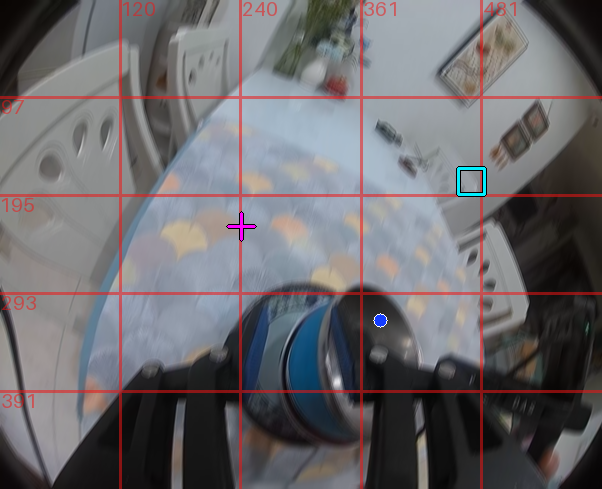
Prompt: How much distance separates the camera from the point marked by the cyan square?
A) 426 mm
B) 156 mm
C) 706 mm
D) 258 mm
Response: C) 706 mm

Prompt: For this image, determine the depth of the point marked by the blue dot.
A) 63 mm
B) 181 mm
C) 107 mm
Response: B) 181 mm

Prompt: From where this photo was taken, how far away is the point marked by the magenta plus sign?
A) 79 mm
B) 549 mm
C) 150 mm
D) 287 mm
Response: D) 287 mm

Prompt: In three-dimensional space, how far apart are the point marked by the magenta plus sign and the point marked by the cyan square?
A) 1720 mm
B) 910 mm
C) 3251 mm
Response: B) 910 mm

